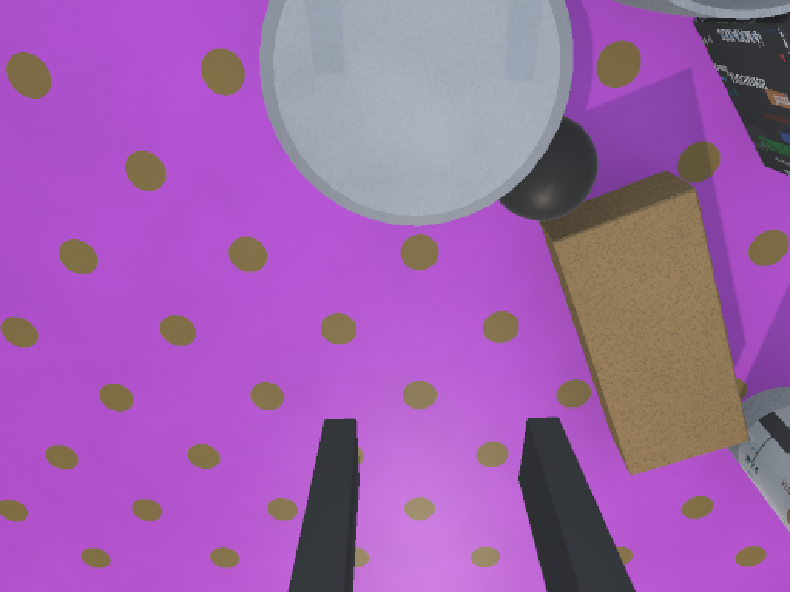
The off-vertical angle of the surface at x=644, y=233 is 90°.
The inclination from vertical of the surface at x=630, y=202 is 0°.
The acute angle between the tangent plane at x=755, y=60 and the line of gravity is 0°.
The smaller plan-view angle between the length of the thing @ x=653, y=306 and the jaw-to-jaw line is 67°.
